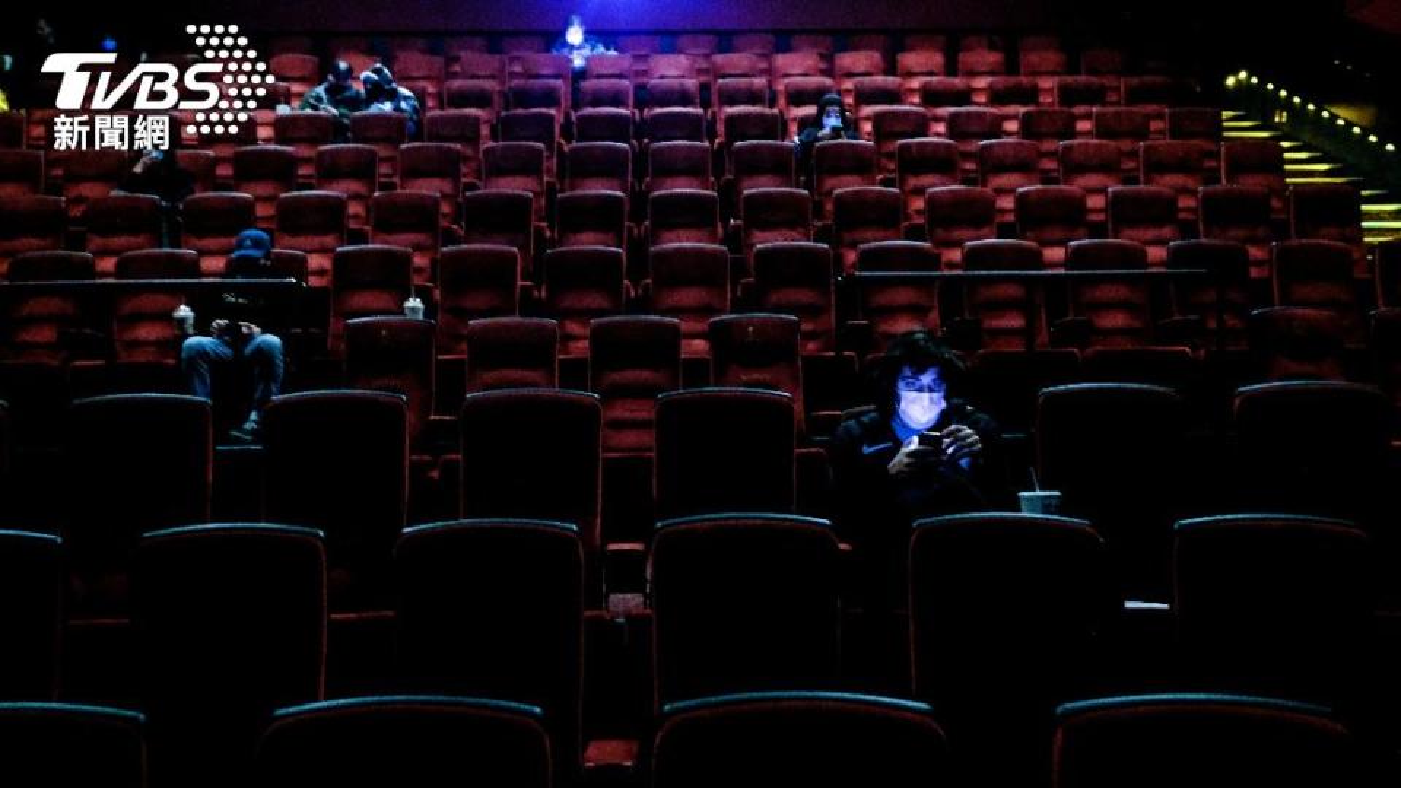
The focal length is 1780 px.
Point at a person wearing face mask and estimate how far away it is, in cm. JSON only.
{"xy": [909, 463], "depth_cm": 485.9}
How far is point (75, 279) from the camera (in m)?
6.760
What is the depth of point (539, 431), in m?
5.198
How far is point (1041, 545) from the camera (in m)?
4.314
